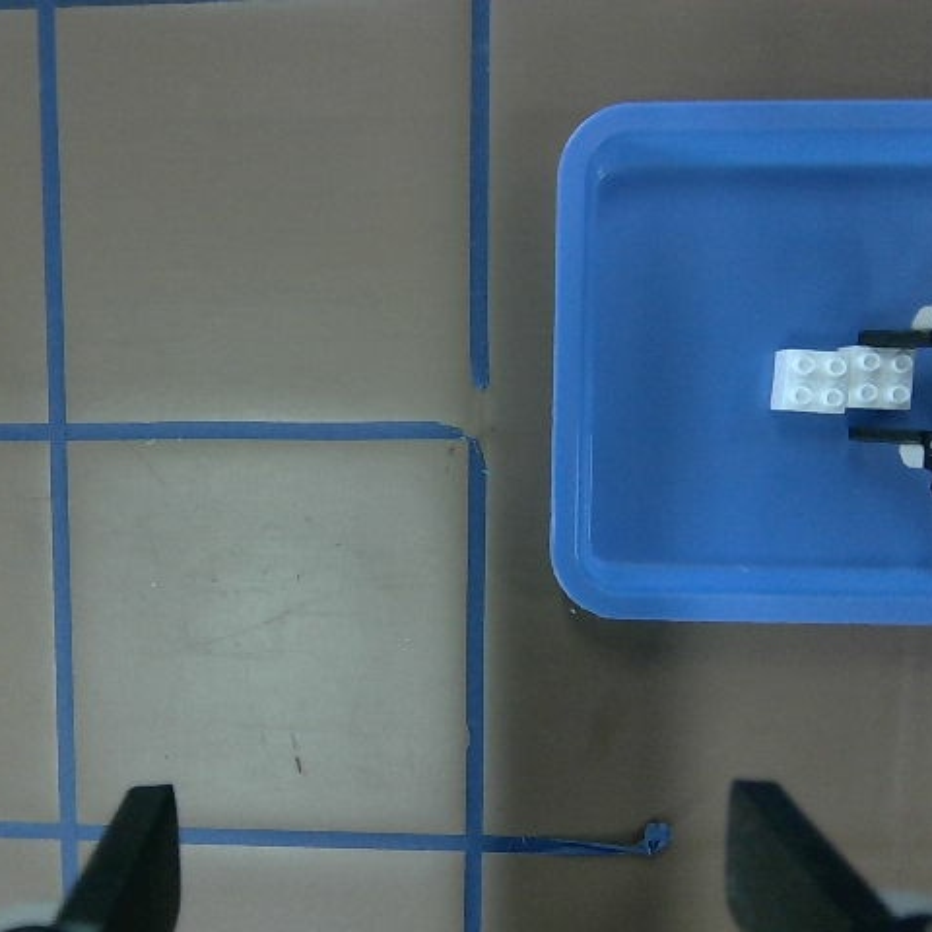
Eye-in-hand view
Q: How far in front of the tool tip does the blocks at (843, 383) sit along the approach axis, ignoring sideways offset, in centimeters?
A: 32.3 centimeters.
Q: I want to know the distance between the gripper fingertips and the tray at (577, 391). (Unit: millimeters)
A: 337 millimeters.
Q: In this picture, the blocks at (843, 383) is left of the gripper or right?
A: Right.
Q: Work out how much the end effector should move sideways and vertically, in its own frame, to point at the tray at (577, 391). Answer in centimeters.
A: 8.4 centimeters right, then 6.3 centimeters up.
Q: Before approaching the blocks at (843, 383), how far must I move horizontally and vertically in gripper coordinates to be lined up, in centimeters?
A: 22.4 centimeters right, then 6.7 centimeters up.
